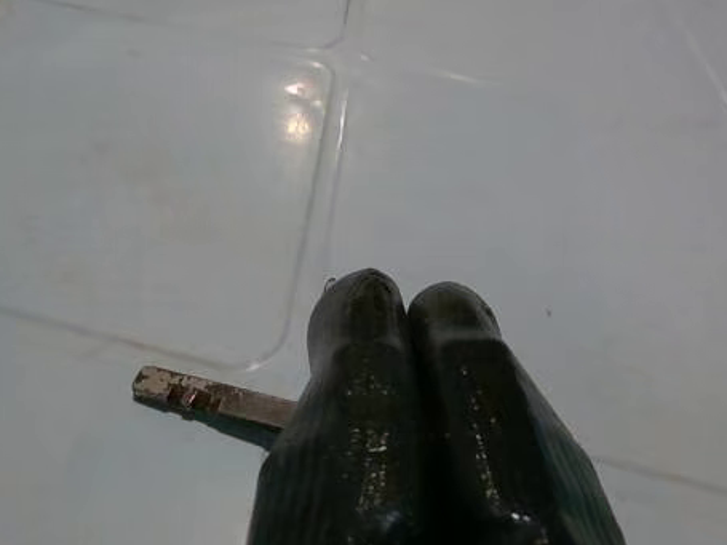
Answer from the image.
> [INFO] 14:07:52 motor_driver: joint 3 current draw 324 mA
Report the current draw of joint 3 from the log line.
Joint 3's logged current draw is 324 mA.
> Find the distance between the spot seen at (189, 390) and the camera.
107 millimeters
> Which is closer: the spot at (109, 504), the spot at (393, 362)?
the spot at (393, 362)
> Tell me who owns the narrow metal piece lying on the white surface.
The photo can't show who owns it.
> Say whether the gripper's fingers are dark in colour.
Yes, the gripper's fingers are dark.
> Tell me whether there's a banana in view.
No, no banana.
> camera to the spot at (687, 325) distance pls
132 millimeters
